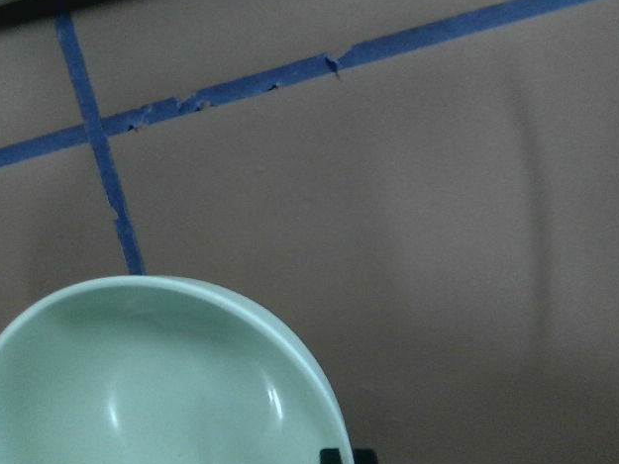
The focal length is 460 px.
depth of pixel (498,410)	23 cm
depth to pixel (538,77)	20 cm
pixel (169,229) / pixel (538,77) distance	19 cm
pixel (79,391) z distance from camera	18 cm
